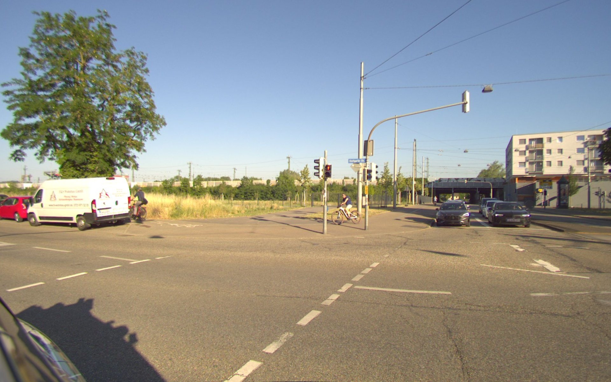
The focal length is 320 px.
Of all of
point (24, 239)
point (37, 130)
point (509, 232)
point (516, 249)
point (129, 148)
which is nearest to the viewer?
point (516, 249)

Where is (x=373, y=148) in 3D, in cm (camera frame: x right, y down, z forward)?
(349, -193, 1528)

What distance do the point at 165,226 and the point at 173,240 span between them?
5.30 meters

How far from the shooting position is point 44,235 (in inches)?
509

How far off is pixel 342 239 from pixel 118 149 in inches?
873

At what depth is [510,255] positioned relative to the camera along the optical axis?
820cm

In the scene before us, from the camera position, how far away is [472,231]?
49.4 ft

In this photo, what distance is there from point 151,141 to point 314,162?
74.8 ft

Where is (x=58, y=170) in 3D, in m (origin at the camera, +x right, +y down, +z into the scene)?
(-21.96, -1.68, 28.79)

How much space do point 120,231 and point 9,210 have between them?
9.51 m

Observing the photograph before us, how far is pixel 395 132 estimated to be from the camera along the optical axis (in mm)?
35628

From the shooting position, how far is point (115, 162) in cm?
2607

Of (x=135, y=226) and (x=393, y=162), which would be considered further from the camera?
(x=393, y=162)

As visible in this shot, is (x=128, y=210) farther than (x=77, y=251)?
Yes

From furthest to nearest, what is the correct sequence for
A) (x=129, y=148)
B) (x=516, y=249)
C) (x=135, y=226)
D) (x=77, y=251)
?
(x=129, y=148), (x=135, y=226), (x=516, y=249), (x=77, y=251)

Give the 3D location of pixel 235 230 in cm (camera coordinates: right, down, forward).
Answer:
(-303, 184, 1485)

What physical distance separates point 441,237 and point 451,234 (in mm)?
1600

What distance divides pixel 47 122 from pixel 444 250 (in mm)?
31986

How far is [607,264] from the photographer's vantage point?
698 centimetres

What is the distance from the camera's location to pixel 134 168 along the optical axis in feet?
90.1

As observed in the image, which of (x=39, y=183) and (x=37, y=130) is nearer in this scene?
(x=39, y=183)

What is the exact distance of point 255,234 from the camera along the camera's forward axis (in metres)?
13.7

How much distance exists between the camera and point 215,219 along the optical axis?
67.8ft
